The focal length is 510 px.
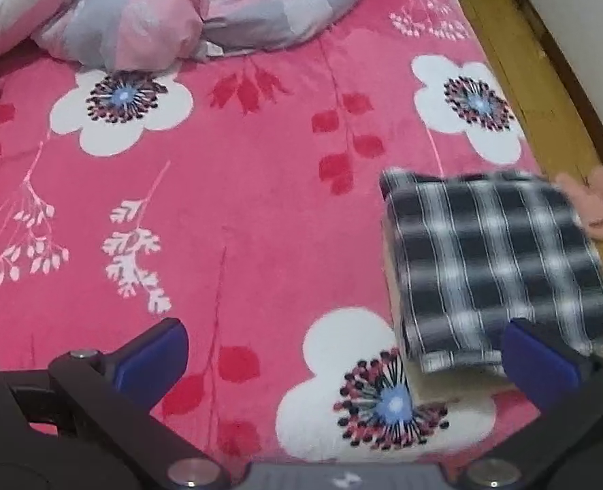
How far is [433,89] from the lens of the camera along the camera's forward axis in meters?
0.797

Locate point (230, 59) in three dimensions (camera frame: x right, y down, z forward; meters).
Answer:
(-0.125, -0.313, 0.811)

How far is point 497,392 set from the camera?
0.508 metres

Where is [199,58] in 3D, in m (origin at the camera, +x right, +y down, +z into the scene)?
(-0.178, -0.311, 0.799)

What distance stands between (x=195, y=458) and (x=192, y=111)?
740 mm

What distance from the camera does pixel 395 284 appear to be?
0.597 metres

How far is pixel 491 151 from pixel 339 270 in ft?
1.058

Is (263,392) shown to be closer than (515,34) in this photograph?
Yes

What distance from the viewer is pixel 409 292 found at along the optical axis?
0.487 metres

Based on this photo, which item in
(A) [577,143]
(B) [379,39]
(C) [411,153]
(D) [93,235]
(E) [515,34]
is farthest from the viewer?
(E) [515,34]

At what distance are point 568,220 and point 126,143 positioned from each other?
2.030 feet

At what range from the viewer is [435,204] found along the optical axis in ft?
1.758

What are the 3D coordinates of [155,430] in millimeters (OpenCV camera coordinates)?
(-24, 30, 74)

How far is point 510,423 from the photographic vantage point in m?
0.531

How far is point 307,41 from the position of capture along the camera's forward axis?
2.764 ft

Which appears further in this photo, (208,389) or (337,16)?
(337,16)

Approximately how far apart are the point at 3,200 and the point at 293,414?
0.511m

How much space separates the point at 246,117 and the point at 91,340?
40.1 centimetres

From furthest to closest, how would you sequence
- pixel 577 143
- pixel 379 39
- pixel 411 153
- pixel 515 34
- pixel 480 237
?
pixel 515 34, pixel 577 143, pixel 379 39, pixel 411 153, pixel 480 237

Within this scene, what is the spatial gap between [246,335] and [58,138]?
0.441 meters

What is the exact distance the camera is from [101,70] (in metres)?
0.789

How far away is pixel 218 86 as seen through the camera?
0.781 meters

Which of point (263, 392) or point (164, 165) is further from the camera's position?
point (164, 165)
